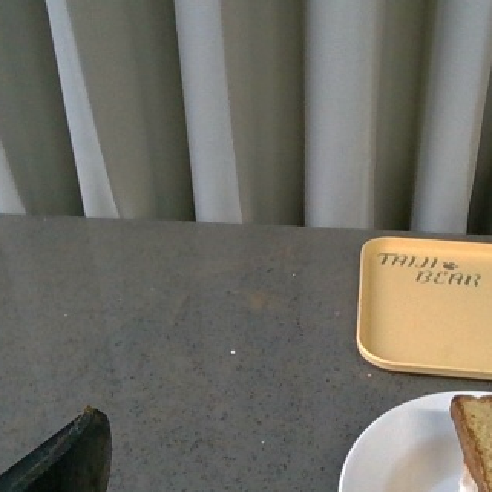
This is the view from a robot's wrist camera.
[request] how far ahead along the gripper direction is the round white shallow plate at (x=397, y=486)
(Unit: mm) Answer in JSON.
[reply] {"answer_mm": 193}
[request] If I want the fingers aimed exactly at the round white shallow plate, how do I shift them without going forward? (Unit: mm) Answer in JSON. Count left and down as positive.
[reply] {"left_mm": -54, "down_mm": 218}
